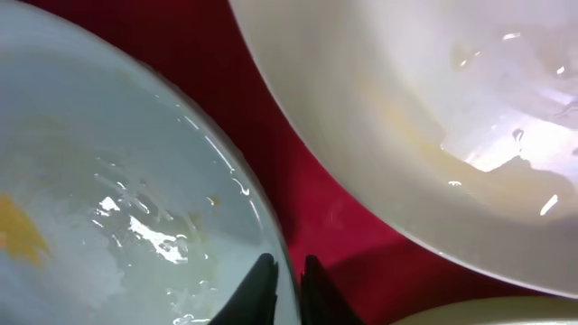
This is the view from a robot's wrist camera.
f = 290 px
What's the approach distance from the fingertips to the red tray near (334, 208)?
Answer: 11 mm
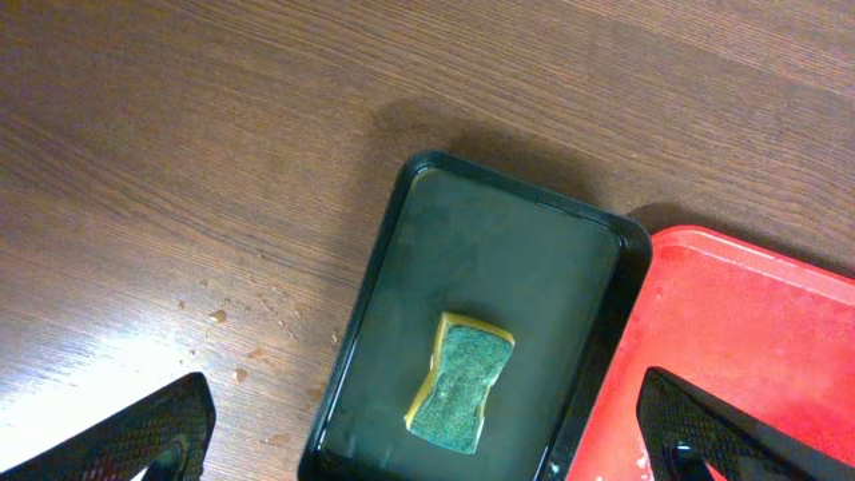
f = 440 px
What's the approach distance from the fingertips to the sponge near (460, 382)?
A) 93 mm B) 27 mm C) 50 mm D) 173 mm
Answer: D)
